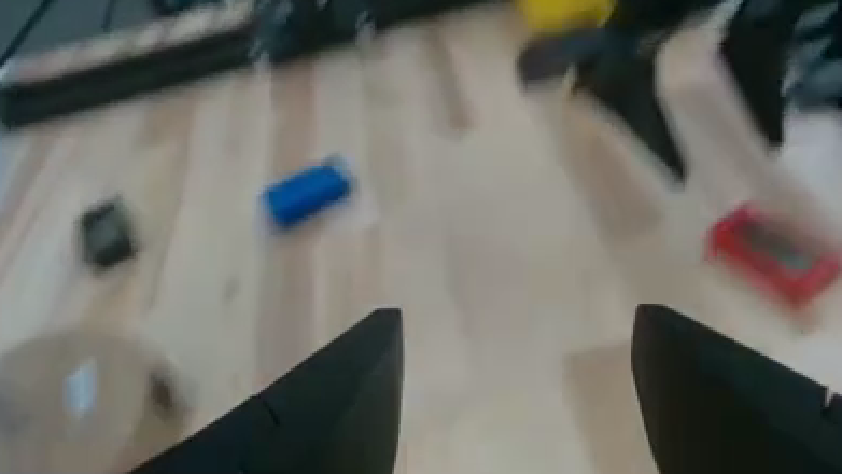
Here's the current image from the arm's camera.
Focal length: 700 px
To help someone find the red plug block at column 782, row 259, should I tell them to look left of the blue block at column 317, row 188 in the image?
Answer:
no
If the blue block at column 317, row 188 and the red plug block at column 782, row 259 exchange spots in this image, where does the red plug block at column 782, row 259 sit relative to the blue block at column 317, row 188, right or left?
Answer:
left
